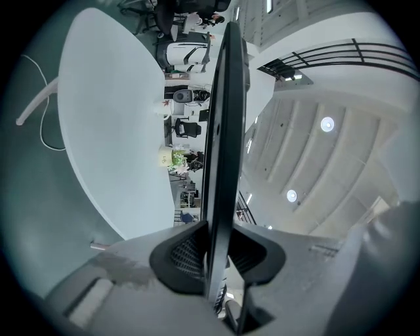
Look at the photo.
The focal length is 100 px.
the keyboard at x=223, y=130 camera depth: 73 millimeters
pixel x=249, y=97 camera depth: 2783 millimeters
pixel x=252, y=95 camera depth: 2751 millimeters
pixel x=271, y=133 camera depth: 5694 millimeters
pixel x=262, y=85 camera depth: 2582 millimeters
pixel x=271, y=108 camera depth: 5392 millimeters
